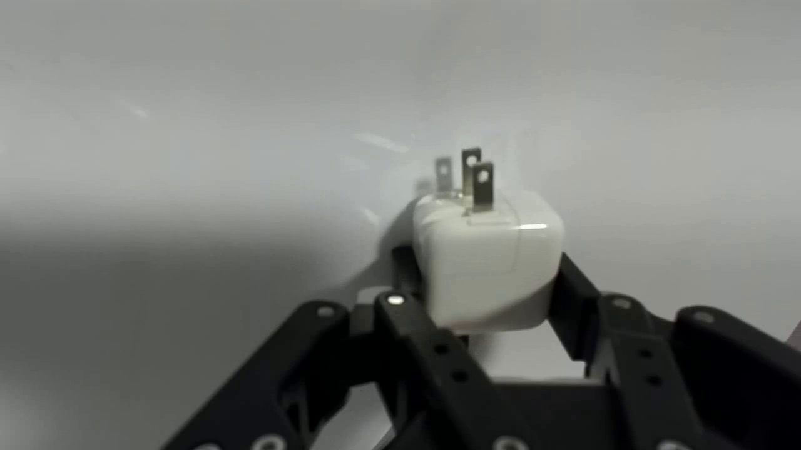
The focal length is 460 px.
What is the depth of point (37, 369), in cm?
14.8
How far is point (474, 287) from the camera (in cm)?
14.7
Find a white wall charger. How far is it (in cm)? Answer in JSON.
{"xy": [488, 232], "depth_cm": 14.0}
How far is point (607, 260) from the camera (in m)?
0.216
